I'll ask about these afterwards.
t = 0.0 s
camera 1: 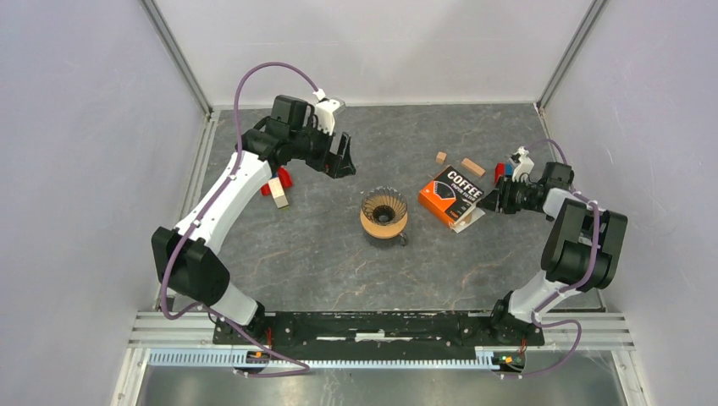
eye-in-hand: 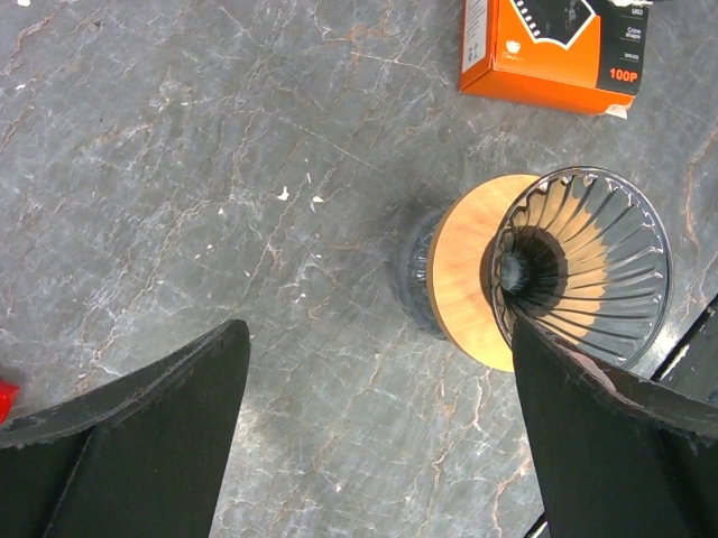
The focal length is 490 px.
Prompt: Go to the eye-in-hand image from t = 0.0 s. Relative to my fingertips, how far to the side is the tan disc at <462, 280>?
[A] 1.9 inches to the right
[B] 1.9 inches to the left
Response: [A]

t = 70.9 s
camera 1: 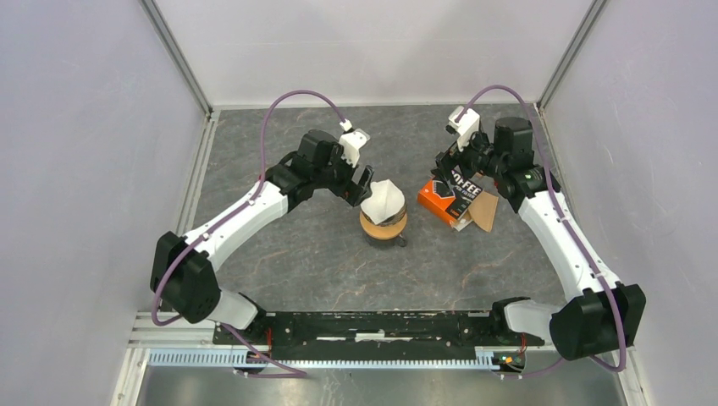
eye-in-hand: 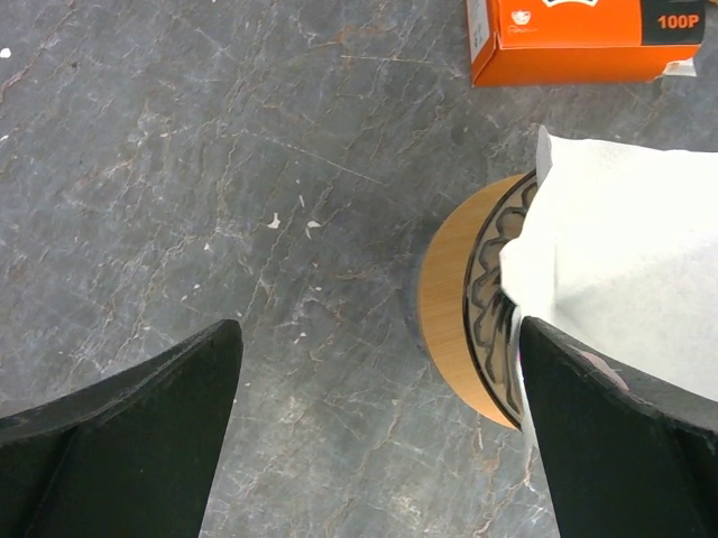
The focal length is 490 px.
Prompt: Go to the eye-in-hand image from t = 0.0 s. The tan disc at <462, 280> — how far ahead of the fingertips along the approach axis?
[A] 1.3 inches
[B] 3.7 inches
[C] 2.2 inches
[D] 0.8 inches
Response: [B]

